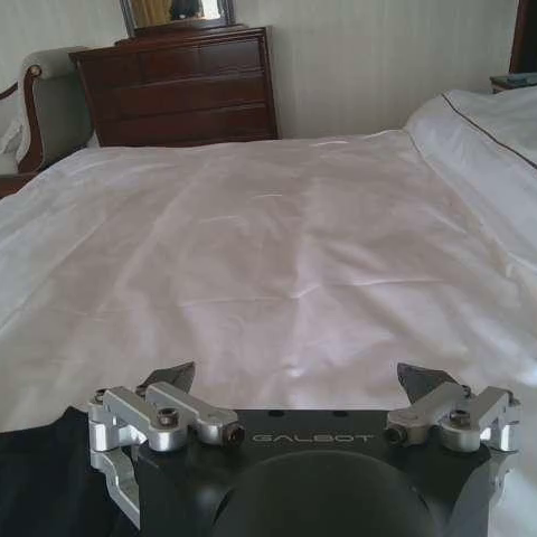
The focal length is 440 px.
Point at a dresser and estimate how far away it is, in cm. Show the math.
Location: (176, 90)
Edge pixels: (85, 92), (271, 77)
Span in pixels = sqrt((271 - 85)**2 + (92 - 77)**2) = 187 px
True span ~ 113.1 cm
Depth = focal length * true span / span in pixels = 440 * 113.1 / 187 = 266.1 cm
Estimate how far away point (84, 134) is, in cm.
302.5
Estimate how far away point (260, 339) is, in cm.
49.8
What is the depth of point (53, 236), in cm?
79.9
